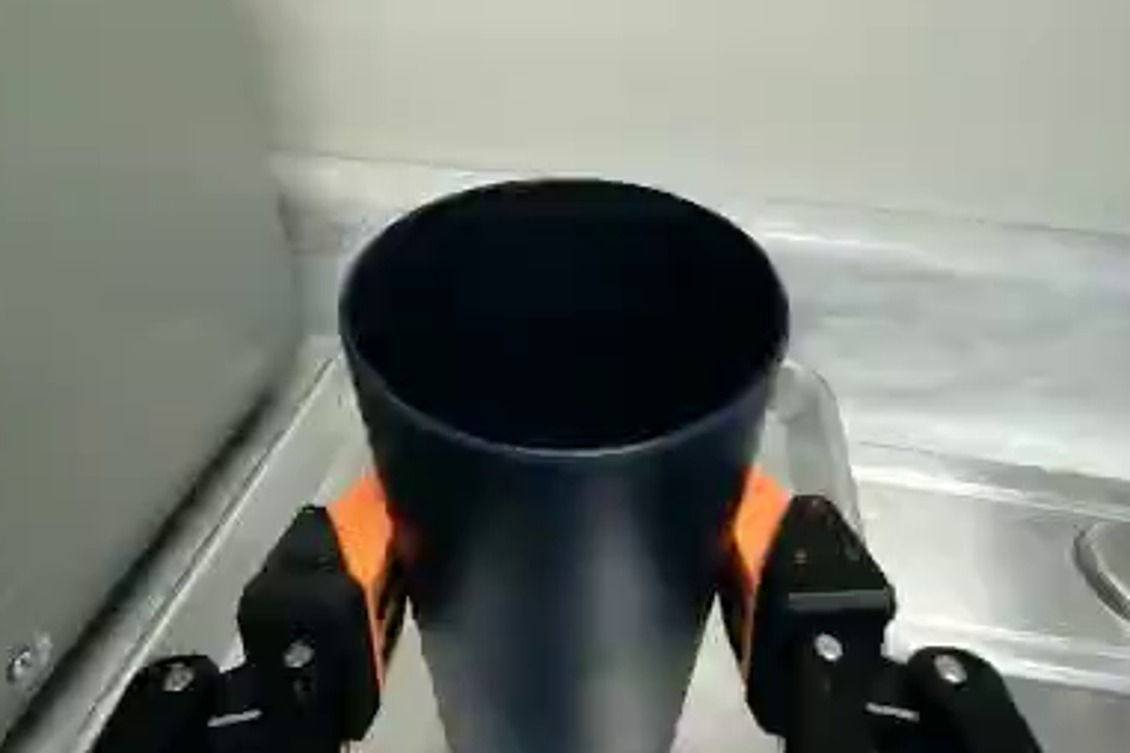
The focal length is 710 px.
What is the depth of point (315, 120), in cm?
35.4
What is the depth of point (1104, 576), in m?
0.278
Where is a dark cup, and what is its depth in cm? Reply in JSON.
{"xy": [565, 342], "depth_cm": 16.3}
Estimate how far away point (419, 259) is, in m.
0.143
